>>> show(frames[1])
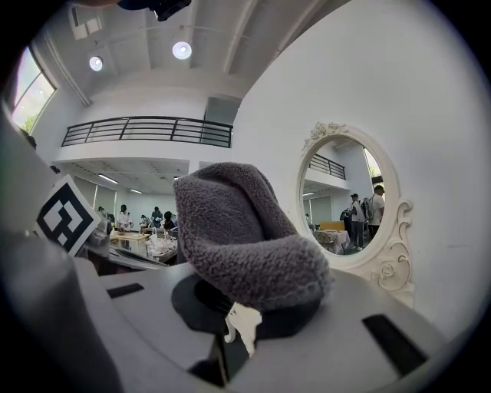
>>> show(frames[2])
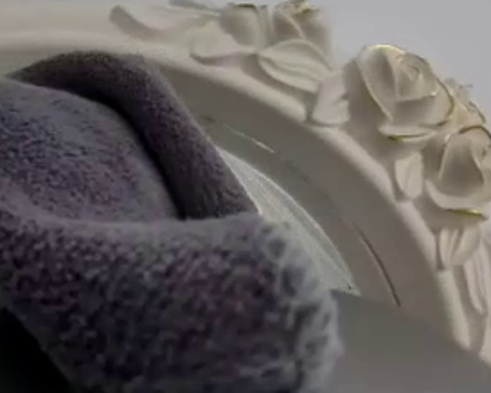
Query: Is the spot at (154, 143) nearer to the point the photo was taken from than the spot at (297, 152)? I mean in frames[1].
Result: no
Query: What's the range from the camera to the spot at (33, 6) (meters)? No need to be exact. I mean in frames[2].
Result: 0.1 metres
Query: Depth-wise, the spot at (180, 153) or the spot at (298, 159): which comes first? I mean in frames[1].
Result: the spot at (298, 159)
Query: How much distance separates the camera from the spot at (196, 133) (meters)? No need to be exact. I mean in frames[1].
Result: 2.7 metres
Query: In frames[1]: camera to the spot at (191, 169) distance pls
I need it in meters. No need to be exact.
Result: 2.4 metres
